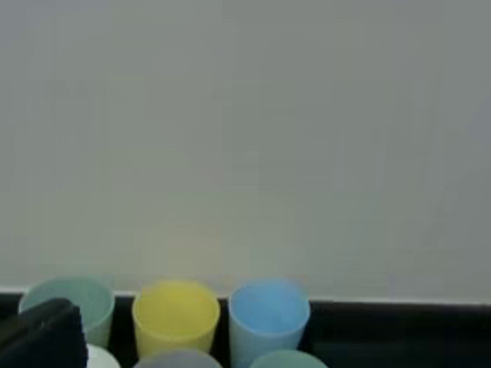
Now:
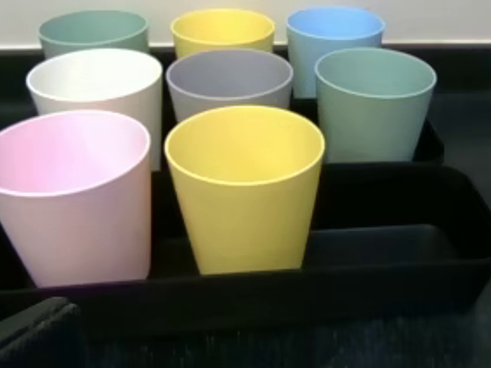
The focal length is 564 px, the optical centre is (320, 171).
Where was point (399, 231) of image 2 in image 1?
out of view
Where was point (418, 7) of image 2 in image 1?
[343, 277]
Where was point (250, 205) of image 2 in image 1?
out of view
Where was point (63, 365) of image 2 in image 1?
on the gripper
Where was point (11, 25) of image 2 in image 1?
out of view
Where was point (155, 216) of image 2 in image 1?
out of view
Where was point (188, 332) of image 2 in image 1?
out of view
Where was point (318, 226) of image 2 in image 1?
out of view
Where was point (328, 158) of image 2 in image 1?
out of view
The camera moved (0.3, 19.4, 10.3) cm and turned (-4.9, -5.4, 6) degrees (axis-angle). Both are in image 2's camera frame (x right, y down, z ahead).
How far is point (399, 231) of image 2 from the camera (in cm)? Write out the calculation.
In image 1: out of view, so can't triangulate
Depth by eye ≈ 34.9 cm
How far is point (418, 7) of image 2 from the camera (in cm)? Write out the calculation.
In image 1: (343, 277)
Lens distortion: small
Without the rotation = (343, 277) rotated by (4.9, 5.4, -6) degrees = (404, 223)
Disparity in y = 223 - 7 = 216 px
Pixels from centre = 223 - 171 = 52 px
Depth = (focal length × move down - pixels from centre × move ahead) / disparity = (564 × 19.4 - 52 × 10.3) / 216 = (10941.6 - 535.6) / 216 = 10406 / 216 = 48.2 cm
